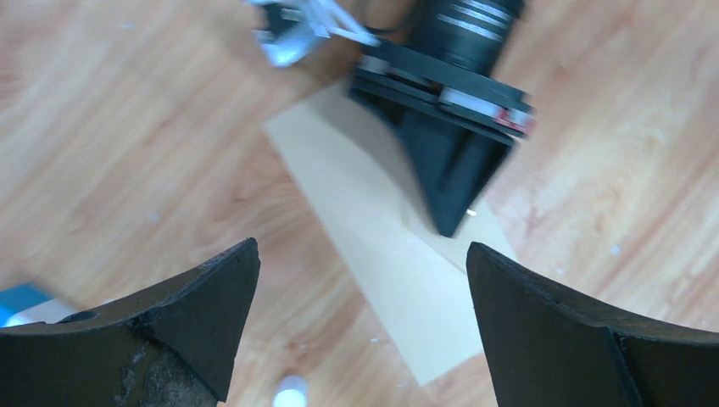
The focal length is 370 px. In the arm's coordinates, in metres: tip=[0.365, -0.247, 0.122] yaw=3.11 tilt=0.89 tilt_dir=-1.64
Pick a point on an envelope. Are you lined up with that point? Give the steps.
Envelope: at (337, 147)
Spot straight below the gripper: (354, 231)
Offset right in the picture ≈ -0.013 m
Offset up in the picture ≈ 0.058 m
Picture right, in the arm's axes = (cos(yaw), sin(yaw)) = (cos(3.11), sin(3.11)) = (-1.000, 0.032)
Picture up, in the arm's axes = (-sin(yaw), cos(yaw)) = (-0.032, -1.000)
Move = offset right × picture right + offset up × picture up = -0.013 × (-1.000, 0.032) + 0.058 × (-0.032, -1.000) = (0.011, -0.058) m
Goal = tip + move = (0.365, -0.247) + (0.011, -0.058) = (0.376, -0.305) m
Length of the move = √(0.011² + (-0.058)²) = 0.059 m
Lined up (within 0.02 m)? 0.059 ≥ 0.02, so no
